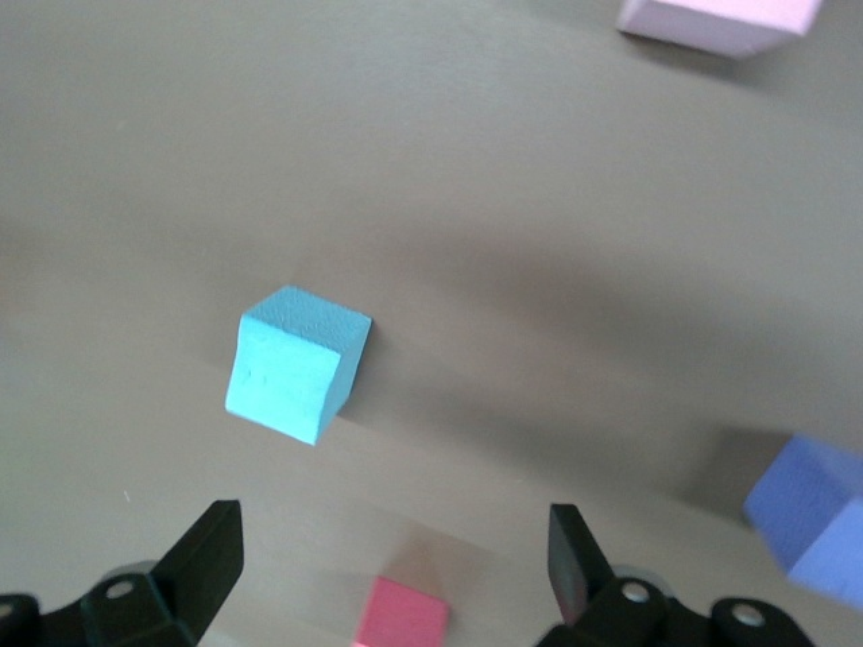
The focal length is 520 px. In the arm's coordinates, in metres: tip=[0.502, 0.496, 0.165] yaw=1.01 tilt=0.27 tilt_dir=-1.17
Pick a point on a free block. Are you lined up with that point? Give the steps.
Free block: at (301, 343)
Where the gripper would land: (457, 329)
Error right in the image ~ -0.079 m
Error up in the image ~ 0.009 m, after correcting for the viewing angle (in raw pixels, the point is below the landing spot)
Image right, in the arm's axes = (cos(yaw), sin(yaw)) = (cos(1.01), sin(1.01)) = (0.532, 0.847)
Image up, in the arm's axes = (-sin(yaw), cos(yaw)) = (-0.847, 0.532)
Move = error right * image right + error up * image up = -0.079 * (0.532, 0.847) + 0.009 * (-0.847, 0.532) = (-0.050, -0.062) m
New position = tip + move = (0.502, 0.496) + (-0.050, -0.062) = (0.452, 0.434) m
Length of the move = sqrt((-0.050)**2 + (-0.062)**2) = 0.080 m
Lined up (within 0.02 m)? 0.080 >= 0.02, so no
